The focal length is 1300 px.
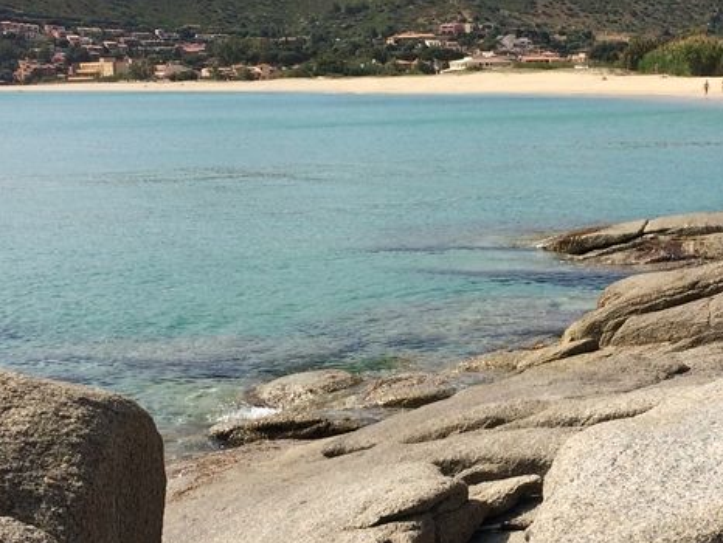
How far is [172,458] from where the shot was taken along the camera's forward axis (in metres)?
14.9

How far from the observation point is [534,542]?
4.62m

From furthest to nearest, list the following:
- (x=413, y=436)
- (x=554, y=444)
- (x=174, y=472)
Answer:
1. (x=174, y=472)
2. (x=413, y=436)
3. (x=554, y=444)

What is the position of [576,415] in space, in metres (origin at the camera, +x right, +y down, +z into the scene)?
(1.69, 1.13, 10.08)

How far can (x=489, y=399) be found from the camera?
12580mm

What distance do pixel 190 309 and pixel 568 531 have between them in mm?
20160

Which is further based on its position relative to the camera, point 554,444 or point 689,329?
point 689,329

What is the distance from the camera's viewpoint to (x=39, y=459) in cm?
456

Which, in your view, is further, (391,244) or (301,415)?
(391,244)

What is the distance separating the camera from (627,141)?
56153mm

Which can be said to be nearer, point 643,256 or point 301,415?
point 301,415

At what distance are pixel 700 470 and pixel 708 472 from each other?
0.04 meters

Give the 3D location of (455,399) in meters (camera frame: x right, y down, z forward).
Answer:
(0.96, 1.30, 13.10)

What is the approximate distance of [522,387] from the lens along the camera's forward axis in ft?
43.5

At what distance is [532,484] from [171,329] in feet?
48.9

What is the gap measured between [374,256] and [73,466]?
24.2 metres

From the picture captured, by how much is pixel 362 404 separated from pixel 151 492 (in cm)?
1084

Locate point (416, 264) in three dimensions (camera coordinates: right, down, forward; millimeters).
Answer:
(1169, -141, 27334)

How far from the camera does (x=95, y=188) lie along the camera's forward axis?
49005mm

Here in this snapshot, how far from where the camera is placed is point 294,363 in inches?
758

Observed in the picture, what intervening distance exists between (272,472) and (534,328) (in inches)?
354

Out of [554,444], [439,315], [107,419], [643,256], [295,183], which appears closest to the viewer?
[107,419]

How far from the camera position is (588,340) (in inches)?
642
